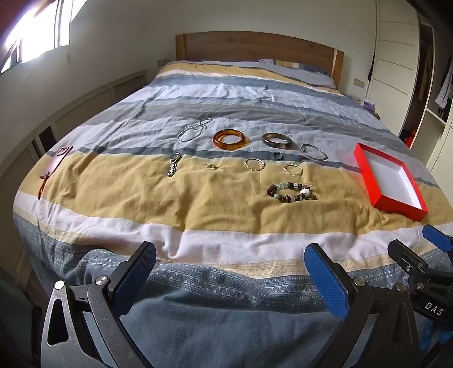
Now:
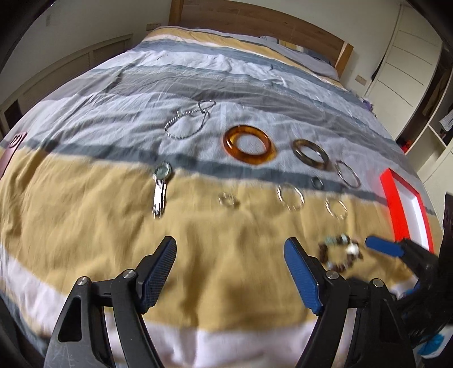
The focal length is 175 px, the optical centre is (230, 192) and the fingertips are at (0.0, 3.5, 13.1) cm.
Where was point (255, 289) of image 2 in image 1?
[218, 202]
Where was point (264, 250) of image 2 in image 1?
[227, 185]
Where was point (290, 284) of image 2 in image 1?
[243, 204]
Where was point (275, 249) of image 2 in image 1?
[235, 184]
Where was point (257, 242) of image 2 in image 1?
[223, 181]
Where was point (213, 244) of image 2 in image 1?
[198, 182]
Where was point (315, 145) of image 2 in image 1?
[284, 136]
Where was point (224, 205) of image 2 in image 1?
[207, 167]
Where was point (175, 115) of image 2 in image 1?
[184, 129]
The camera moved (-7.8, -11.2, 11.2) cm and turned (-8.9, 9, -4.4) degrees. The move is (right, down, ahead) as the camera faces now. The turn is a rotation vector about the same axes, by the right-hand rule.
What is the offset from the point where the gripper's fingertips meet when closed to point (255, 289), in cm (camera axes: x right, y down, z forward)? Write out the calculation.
In image 1: (218, 202)
Lens distortion: too large to triangulate
Depth by eye ≈ 13.7 cm
Right of the camera ≈ 2.2 cm
Down from the camera ≈ 8.5 cm
From the fingertips = (right, down, depth) - fingertips = (2.2, 8.5, 13.7) - (0.0, 3.5, 13.1) = (2.2, 5.0, 0.6) cm
Between the fingers? no
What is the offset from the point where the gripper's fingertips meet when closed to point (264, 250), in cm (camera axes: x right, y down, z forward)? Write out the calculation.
In image 1: (227, 185)
Lens distortion: small
Corrected for the turn = (227, 185) rotated by (8.9, -9, 4.4) degrees = (200, 156)
Shift in y = 156 - 250 = -94 px
Pixels from centre = 156 - 192 = -36 px
Depth = (focal length · move down - pixels from centre · move ahead) / shift = (175 · (-11.2) - (-36) · 11.2) / (-94) = (-1960 - (-403.2)) / (-94) = -1556.8 / (-94) = 16.6 cm
Right of the camera ≈ 3.4 cm
Down from the camera ≈ 5.8 cm
From the fingertips = (right, down, depth) - fingertips = (3.4, 5.8, 16.6) - (0.0, 3.5, 13.1) = (3.4, 2.3, 3.5) cm
Between the fingers? no
